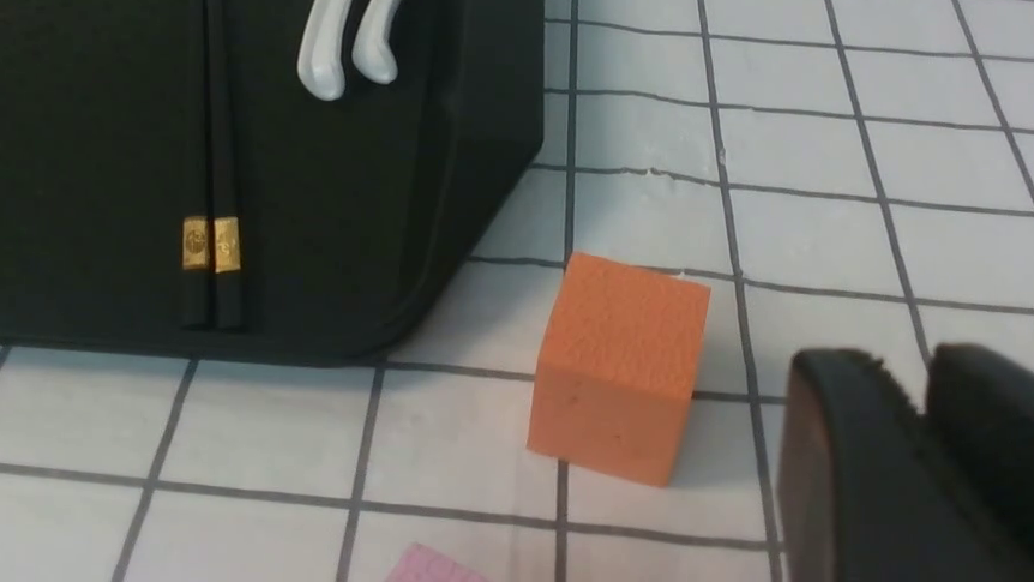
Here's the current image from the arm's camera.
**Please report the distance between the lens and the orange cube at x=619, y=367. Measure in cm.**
The range from the camera to the orange cube at x=619, y=367 is 23.6 cm.

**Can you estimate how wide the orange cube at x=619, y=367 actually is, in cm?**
The real-world width of the orange cube at x=619, y=367 is close to 3.4 cm.

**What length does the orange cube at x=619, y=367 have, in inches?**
A ruler laid along the orange cube at x=619, y=367 would read about 1.9 in.

